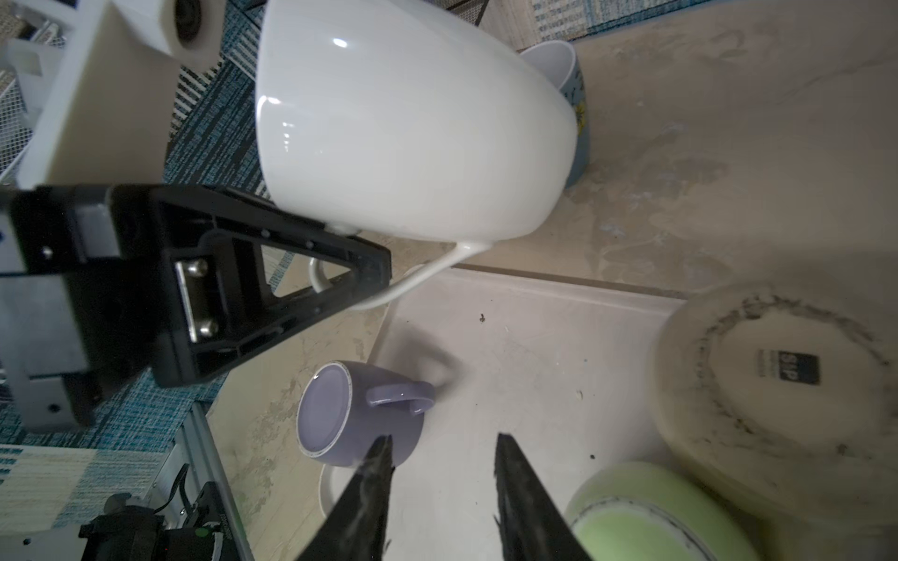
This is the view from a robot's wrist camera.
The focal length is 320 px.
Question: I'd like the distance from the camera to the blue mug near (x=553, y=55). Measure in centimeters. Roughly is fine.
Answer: approximately 27 centimeters

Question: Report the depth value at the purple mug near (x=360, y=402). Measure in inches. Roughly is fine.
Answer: approximately 10 inches

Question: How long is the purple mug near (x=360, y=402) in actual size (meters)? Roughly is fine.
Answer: approximately 0.11 meters

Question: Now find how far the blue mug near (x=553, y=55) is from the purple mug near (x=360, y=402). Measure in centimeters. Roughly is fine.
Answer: approximately 31 centimeters

